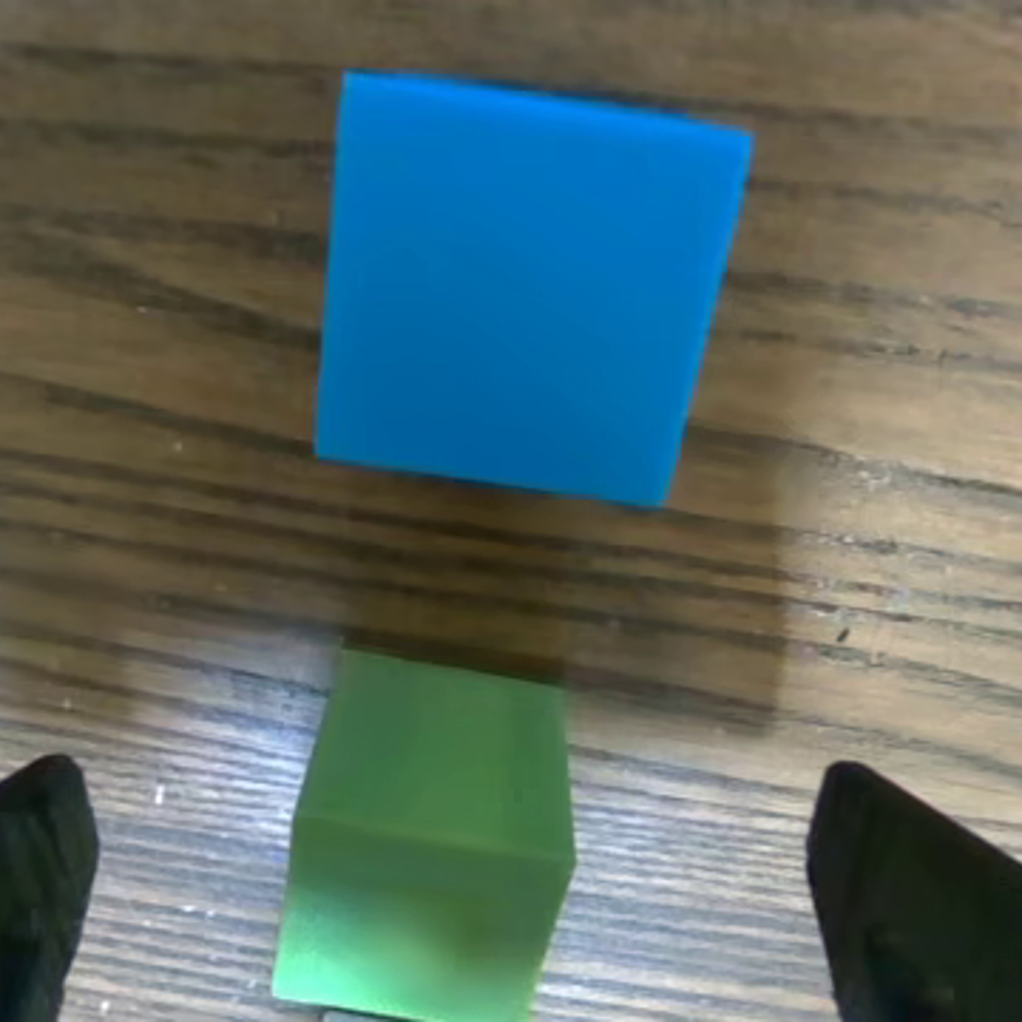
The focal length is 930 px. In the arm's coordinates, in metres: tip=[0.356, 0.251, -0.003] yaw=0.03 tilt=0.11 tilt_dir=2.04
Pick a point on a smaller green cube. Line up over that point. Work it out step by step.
Smaller green cube: pixel (430, 870)
Spot straight below the gripper: (453, 806)
Offset right in the picture ≈ -0.001 m
Offset up in the picture ≈ 0.004 m
Picture right, in the arm's axes = (cos(yaw), sin(yaw)) = (cos(0.03), sin(0.03)) = (1.000, 0.030)
Picture up, in the arm's axes = (-sin(yaw), cos(yaw)) = (-0.030, 1.000)
Move = offset right · picture right + offset up · picture up = -0.001 · (1.000, 0.030) + 0.004 · (-0.030, 1.000) = (-0.001, 0.004) m
New position = tip + move = (0.356, 0.251) + (-0.001, 0.004) = (0.355, 0.255) m
Distance to move = √((-0.001)² + 0.004²) = 0.004 m
Lined up before the move (within 0.02 m)? 0.004 < 0.02, so yes
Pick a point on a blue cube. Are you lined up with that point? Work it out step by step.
Blue cube: pixel (535, 285)
Spot straight below the gripper: (453, 806)
Offset right in the picture ≈ 0.006 m
Offset up in the picture ≈ 0.056 m
Picture right, in the arm's axes = (cos(yaw), sin(yaw)) = (cos(0.03), sin(0.03)) = (1.000, 0.030)
Picture up, in the arm's axes = (-sin(yaw), cos(yaw)) = (-0.030, 1.000)
Move = offset right · picture right + offset up · picture up = 0.006 · (1.000, 0.030) + 0.056 · (-0.030, 1.000) = (0.004, 0.056) m
New position = tip + move = (0.356, 0.251) + (0.004, 0.056) = (0.360, 0.307) m
Distance to move = √(0.004² + 0.056²) = 0.056 m
Lined up (within 0.02 m)? 0.056 ≥ 0.02, so no
